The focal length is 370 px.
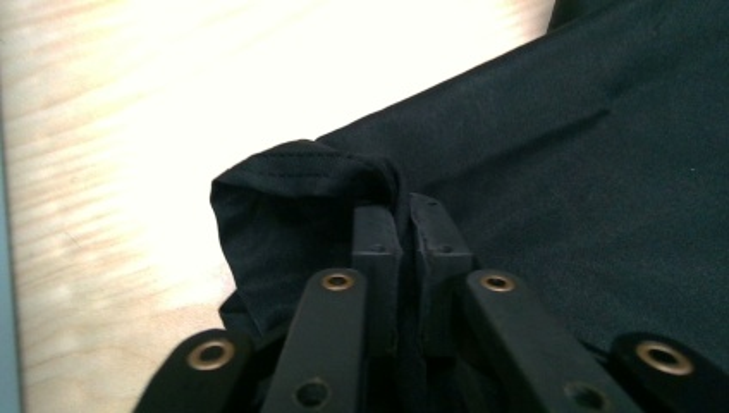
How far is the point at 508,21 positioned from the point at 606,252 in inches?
4.34

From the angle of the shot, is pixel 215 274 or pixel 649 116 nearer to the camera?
pixel 215 274

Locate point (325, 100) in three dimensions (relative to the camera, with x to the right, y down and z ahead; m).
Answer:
(-0.016, -0.044, 0.153)

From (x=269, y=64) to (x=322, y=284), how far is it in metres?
0.121

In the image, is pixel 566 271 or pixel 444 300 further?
pixel 566 271

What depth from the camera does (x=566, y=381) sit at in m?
0.049

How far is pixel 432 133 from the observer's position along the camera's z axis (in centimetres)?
14.4

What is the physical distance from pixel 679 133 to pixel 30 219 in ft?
0.820

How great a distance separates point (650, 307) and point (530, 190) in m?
0.053

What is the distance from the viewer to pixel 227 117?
0.489ft

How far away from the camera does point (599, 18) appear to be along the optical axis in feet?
0.531

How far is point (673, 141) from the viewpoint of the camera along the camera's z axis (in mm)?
152

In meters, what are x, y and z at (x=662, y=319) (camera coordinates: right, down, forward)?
(0.096, 0.036, 0.119)

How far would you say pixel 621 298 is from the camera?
0.405 ft

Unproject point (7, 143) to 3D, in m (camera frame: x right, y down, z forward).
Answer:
(-0.137, -0.024, 0.142)

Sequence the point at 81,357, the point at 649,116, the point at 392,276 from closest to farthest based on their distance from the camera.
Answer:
the point at 392,276
the point at 81,357
the point at 649,116

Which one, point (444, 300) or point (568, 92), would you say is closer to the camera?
point (444, 300)

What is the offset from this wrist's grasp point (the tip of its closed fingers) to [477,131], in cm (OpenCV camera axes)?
(3.4, -3.6, 3.0)

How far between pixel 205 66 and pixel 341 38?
0.060 metres

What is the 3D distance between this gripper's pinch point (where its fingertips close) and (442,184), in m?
0.033

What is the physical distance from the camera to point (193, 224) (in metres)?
0.125

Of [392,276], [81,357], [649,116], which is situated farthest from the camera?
[649,116]

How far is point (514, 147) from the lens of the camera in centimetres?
14.0

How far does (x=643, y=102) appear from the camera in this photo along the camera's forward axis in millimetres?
160

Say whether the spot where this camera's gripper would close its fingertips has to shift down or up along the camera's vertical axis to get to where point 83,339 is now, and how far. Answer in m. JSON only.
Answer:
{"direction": "down", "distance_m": 0.034}

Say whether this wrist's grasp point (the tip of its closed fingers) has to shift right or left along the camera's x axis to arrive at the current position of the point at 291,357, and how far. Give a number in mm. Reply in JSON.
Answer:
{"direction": "left", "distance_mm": 20}
